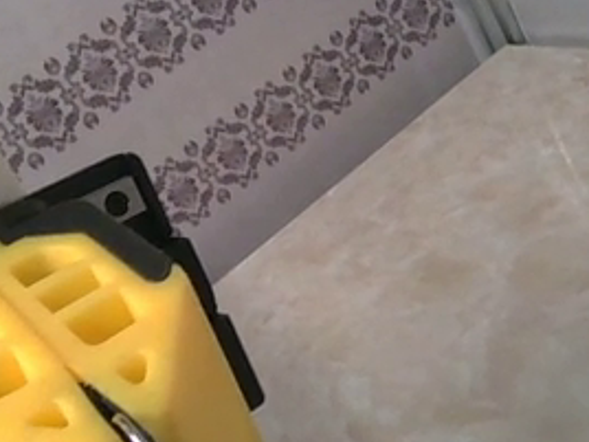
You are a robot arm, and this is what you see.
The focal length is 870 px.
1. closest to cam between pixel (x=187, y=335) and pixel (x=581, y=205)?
Pixel (x=187, y=335).
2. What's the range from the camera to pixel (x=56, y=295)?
14.1 cm.
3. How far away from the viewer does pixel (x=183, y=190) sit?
80.3 cm.
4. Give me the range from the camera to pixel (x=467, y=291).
57.9 cm.
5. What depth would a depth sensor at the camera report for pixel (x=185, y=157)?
79.8 cm.
